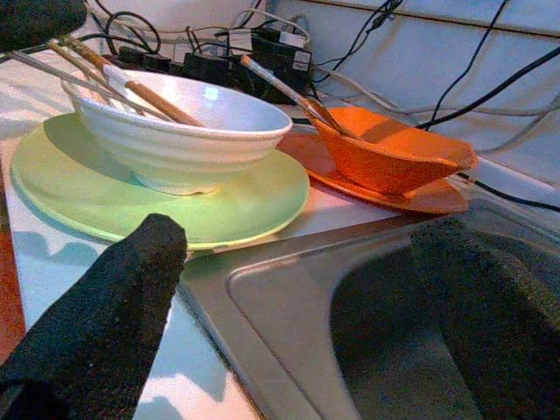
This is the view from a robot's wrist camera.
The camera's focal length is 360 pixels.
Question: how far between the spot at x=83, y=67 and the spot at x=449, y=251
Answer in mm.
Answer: About 266 millimetres.

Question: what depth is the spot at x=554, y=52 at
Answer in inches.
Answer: About 14.1 inches.

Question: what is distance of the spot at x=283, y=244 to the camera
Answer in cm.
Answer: About 23.9 centimetres.

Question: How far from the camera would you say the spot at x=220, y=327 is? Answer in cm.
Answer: About 16.2 centimetres.

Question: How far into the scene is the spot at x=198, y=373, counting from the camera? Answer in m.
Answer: About 0.141 metres.

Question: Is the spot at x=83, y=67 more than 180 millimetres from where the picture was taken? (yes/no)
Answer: Yes.

